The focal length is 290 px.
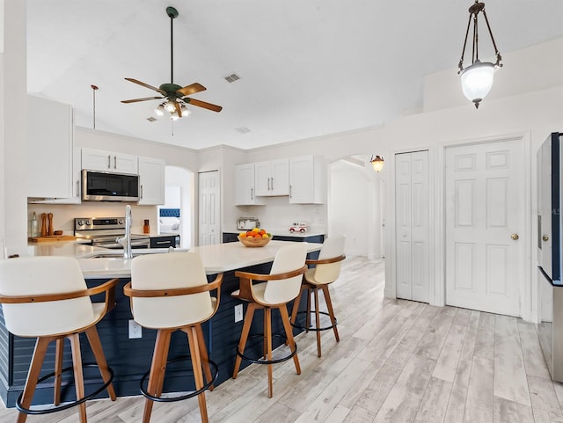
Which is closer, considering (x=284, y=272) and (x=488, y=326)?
(x=284, y=272)

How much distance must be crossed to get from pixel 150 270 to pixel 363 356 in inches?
75.0

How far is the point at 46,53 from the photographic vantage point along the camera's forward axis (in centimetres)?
446

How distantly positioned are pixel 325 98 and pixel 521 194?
10.5 ft

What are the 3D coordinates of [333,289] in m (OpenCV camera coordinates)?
(0.81, 1.21, 4.51)

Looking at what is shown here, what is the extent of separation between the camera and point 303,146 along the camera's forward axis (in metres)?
5.51

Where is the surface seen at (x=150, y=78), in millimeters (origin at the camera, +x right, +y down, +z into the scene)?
(-2225, -2262, 4961)

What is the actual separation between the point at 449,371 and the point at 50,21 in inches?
229

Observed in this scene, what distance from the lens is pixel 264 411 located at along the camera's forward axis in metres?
1.79

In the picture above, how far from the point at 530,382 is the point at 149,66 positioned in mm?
5846

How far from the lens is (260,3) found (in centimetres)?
328

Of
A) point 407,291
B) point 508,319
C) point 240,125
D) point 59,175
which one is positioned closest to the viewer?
point 59,175

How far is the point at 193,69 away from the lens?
184 inches

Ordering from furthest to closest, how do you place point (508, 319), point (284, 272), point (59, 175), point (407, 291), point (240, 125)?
point (240, 125), point (407, 291), point (508, 319), point (59, 175), point (284, 272)

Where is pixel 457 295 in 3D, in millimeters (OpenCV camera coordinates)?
(2215, 1061, 3658)

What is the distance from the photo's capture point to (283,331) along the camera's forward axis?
2.67 metres

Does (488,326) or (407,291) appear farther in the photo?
(407,291)

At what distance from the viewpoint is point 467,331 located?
2980mm

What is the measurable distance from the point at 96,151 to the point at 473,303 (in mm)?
5551

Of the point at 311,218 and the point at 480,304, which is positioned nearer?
the point at 480,304

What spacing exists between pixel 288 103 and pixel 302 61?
1249mm

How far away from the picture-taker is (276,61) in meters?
4.28

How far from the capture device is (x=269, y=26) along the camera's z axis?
3.63 m
